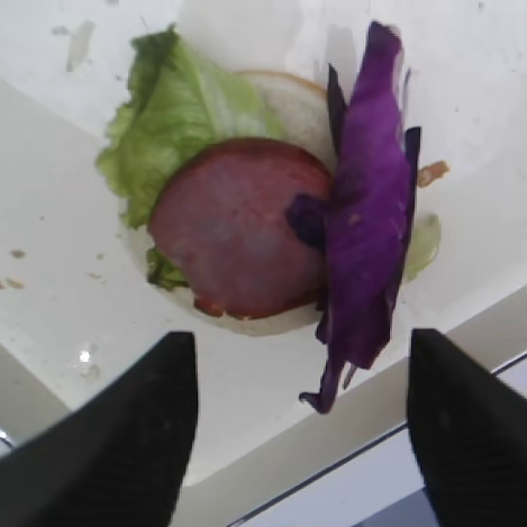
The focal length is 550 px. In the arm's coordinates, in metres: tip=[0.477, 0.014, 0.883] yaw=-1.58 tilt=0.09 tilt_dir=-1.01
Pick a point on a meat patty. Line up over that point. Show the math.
Meat patty: at (238, 224)
Spot straight below the gripper: (287, 276)
Gap right in the image: about -0.014 m
Gap up in the image: about 0.019 m
Image right, in the arm's axes = (cos(yaw), sin(yaw)) = (cos(-1.58), sin(-1.58)) = (-0.009, -1.000)
Image up, in the arm's axes = (-sin(yaw), cos(yaw)) = (1.000, -0.009)
Move = gap right * image right + gap up * image up = -0.014 * (-0.009, -1.000) + 0.019 * (1.000, -0.009) = (0.019, 0.014) m
New position = tip + move = (0.477, 0.014) + (0.019, 0.014) = (0.496, 0.028) m
Distance to move = sqrt(0.019^2 + 0.014^2) = 0.024 m
Already lined up (within 0.02 m)? 0.024 >= 0.02, so no
